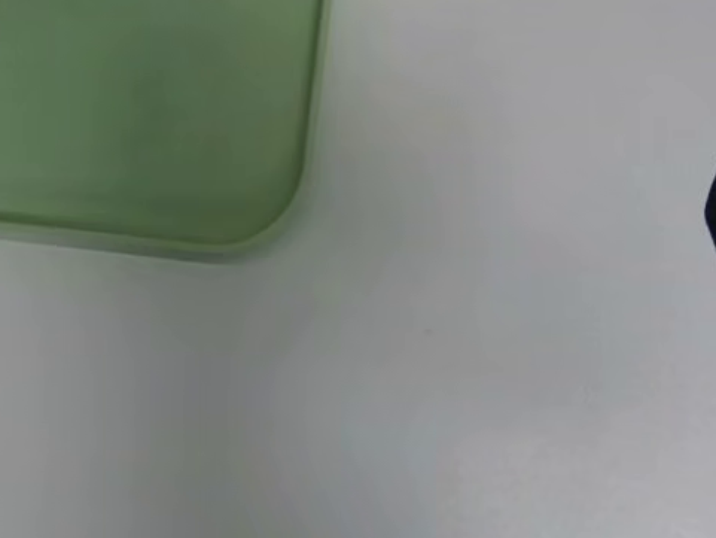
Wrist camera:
Q1. If I'm looking through this camera, how far away is point [639, 106]? (in millimeters)
A1. About 355mm

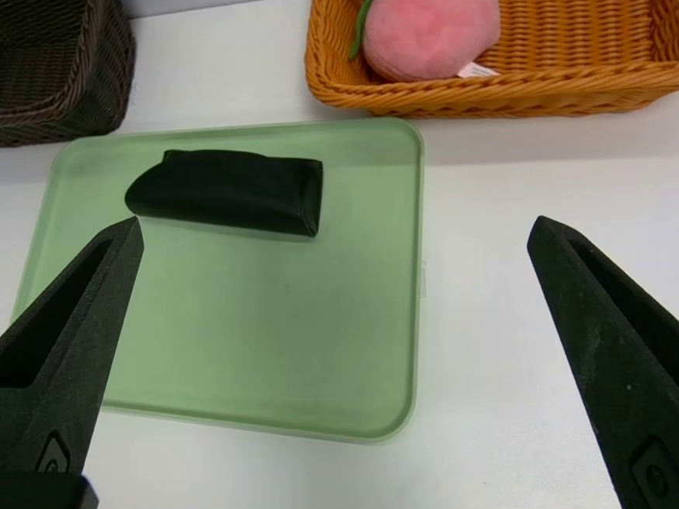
Q2. If I'm looking through this camera, how far away is point [168, 34]? (in millimeters)
A2. About 554mm

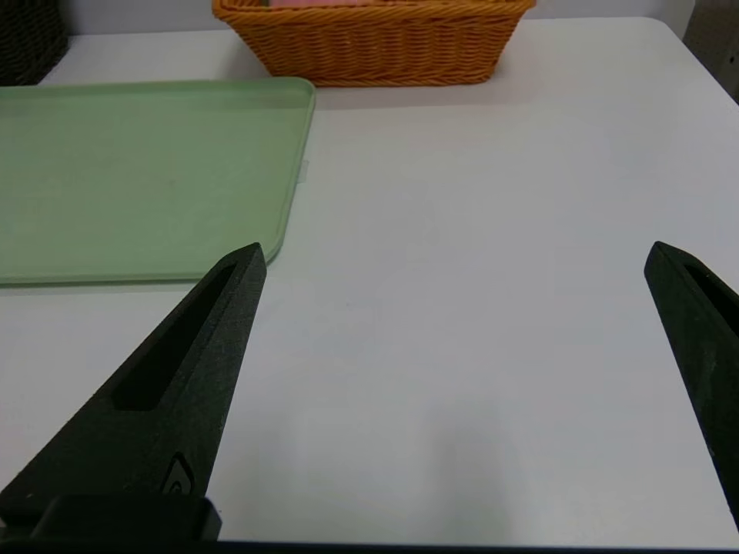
Q3. If I'm looking through this camera, how far away is point [436, 205]? (in millimeters)
A3. About 372mm

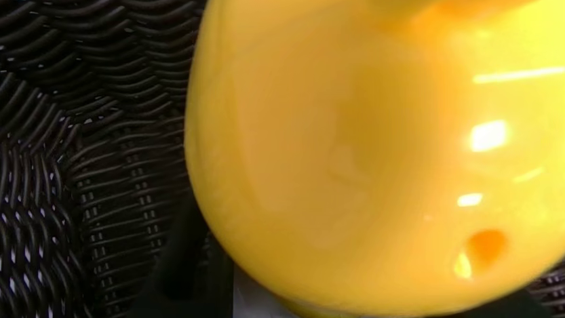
Q4. If I'm looking through this camera, how far away is point [343, 24]? (in millimeters)
A4. About 62mm

